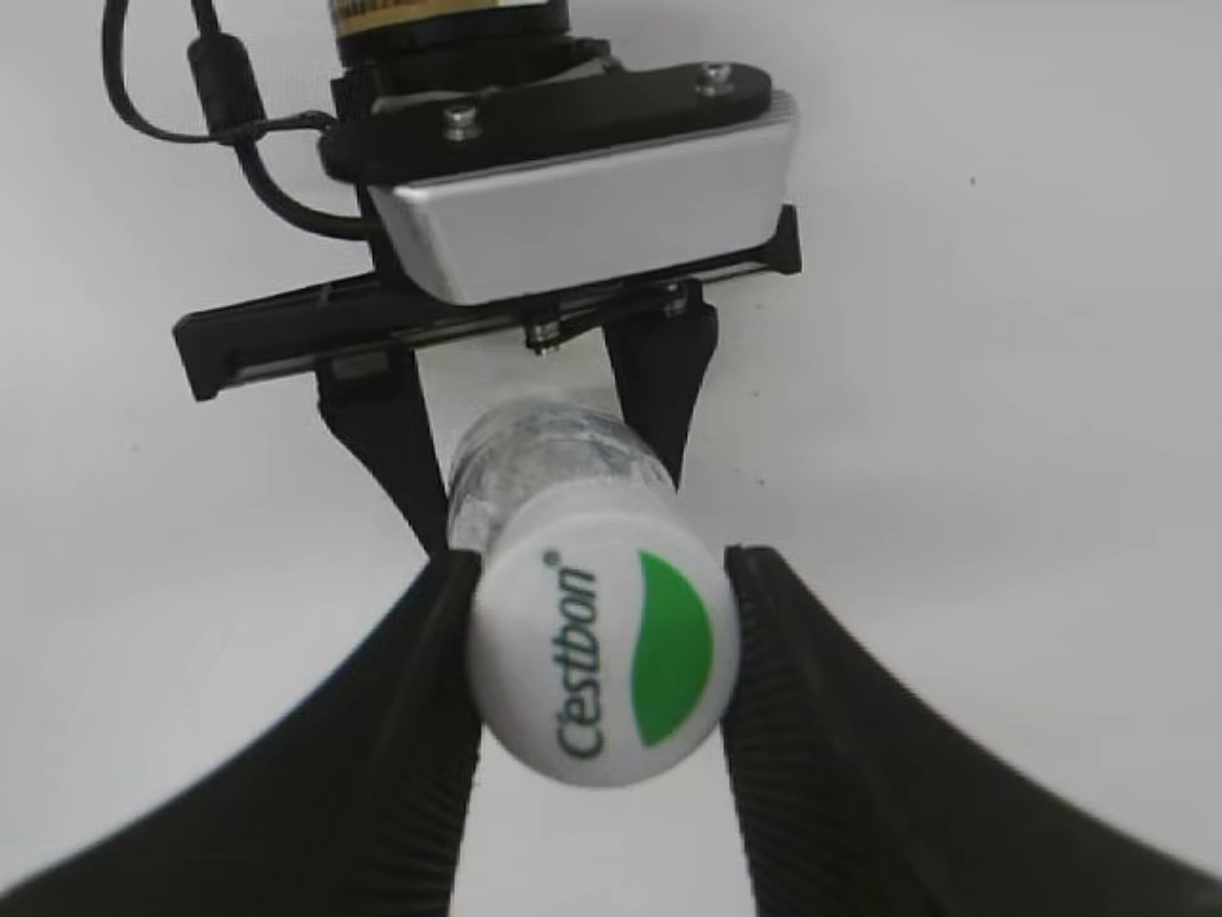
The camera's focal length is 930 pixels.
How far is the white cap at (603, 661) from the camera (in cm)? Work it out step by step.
Actual size ≈ 3.2 cm
Edge pixels: (603, 480), (603, 786)
Apparent size = 786 − 480 = 306 px
Depth = focal length × actual size ÷ apparent size = 930 × 3.2 ÷ 306 = 9.7 cm
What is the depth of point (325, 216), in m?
0.21
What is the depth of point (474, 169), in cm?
14.7
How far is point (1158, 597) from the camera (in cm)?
36.0
